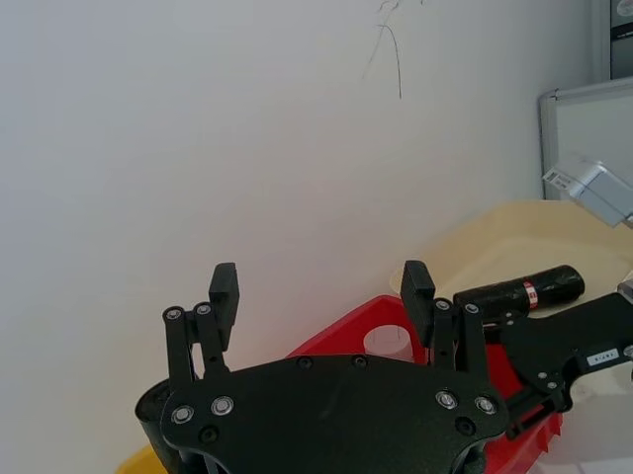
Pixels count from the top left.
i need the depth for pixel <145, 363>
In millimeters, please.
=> 401 millimeters
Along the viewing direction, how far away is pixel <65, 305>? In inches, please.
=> 13.9 inches
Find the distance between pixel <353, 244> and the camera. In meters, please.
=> 0.590 meters
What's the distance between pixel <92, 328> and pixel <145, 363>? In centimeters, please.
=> 6.7 centimeters
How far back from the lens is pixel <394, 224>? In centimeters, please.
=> 64.4 centimeters
